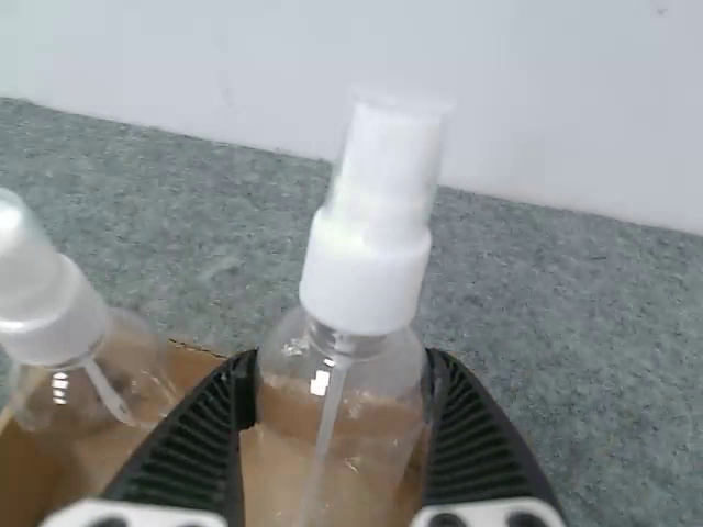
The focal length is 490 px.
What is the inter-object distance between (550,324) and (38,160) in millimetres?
334

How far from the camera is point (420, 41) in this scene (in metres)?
0.296

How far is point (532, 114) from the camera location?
12.43 inches

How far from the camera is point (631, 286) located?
11.36 inches

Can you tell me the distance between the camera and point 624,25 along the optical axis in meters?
0.273

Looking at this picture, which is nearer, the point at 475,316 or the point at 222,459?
the point at 222,459

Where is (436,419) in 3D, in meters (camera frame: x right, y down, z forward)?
(0.015, 0.032, 0.101)

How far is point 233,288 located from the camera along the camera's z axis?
0.899 ft

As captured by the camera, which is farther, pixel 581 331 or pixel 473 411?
pixel 581 331

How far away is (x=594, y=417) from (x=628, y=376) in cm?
3.2

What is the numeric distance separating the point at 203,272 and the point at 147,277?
30 millimetres

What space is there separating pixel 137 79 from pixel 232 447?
1.074ft

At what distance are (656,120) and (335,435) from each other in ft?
0.961

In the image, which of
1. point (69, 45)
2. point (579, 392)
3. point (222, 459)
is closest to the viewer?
point (222, 459)

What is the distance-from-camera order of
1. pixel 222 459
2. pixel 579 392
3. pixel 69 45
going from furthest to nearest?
pixel 69 45 > pixel 579 392 > pixel 222 459

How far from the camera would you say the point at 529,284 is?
0.286 meters

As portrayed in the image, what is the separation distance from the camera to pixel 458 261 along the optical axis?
11.68 inches

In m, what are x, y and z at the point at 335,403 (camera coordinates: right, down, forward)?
(-0.006, 0.032, 0.113)

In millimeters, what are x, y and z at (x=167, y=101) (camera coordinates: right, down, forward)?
(-138, -116, 352)

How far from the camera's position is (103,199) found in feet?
1.006

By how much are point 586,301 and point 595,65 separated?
137 mm

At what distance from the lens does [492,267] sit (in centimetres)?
29.5
